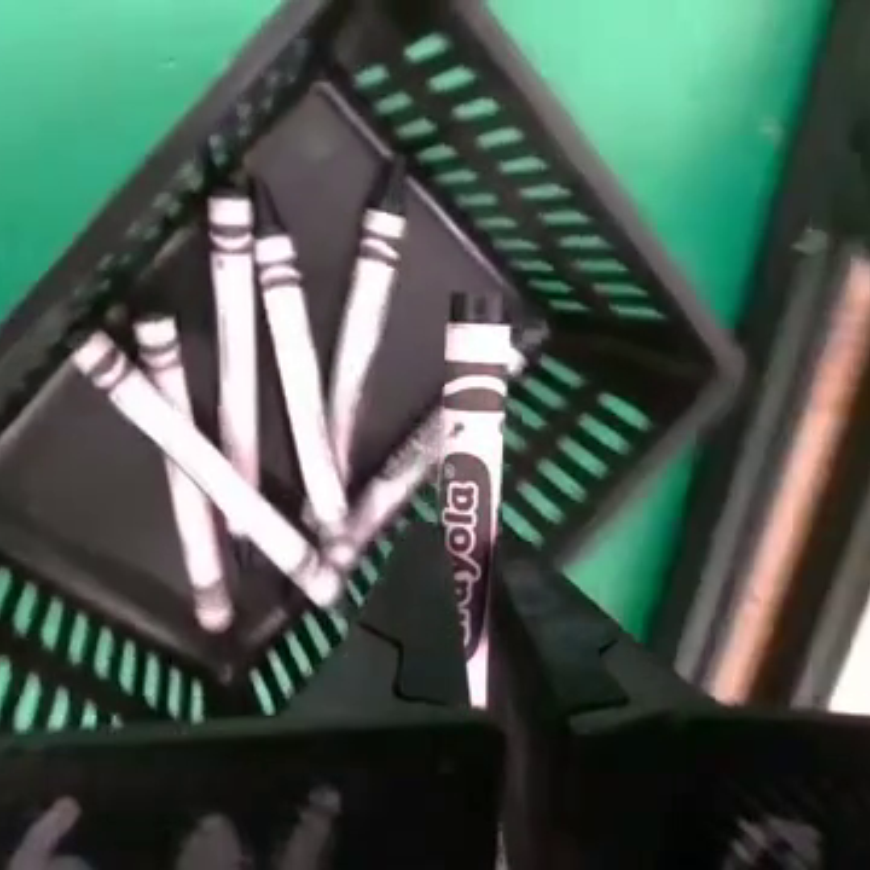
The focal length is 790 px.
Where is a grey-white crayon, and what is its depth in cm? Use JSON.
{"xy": [100, 358], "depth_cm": 16.0}
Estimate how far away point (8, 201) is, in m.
0.157
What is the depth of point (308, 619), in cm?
19.7
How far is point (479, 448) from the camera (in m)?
0.104
